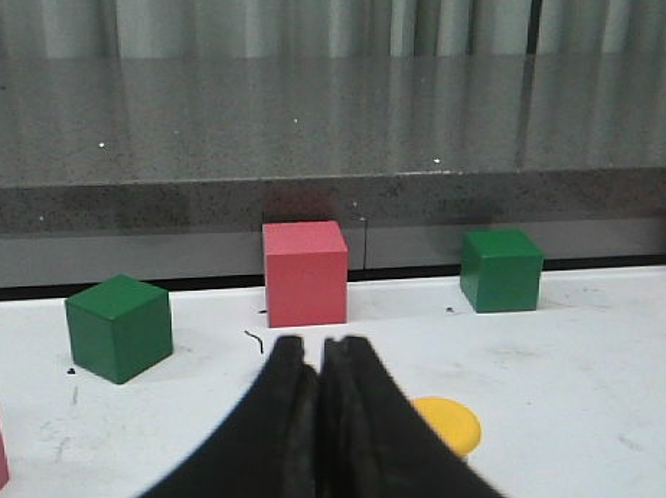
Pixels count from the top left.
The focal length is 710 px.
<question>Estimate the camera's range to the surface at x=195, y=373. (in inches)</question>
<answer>18.6</answer>
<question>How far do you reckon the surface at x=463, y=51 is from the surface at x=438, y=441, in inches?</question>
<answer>46.4</answer>
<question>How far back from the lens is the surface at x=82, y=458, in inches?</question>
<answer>15.5</answer>
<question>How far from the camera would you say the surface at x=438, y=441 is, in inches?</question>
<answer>3.4</answer>
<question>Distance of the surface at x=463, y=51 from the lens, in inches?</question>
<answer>46.9</answer>
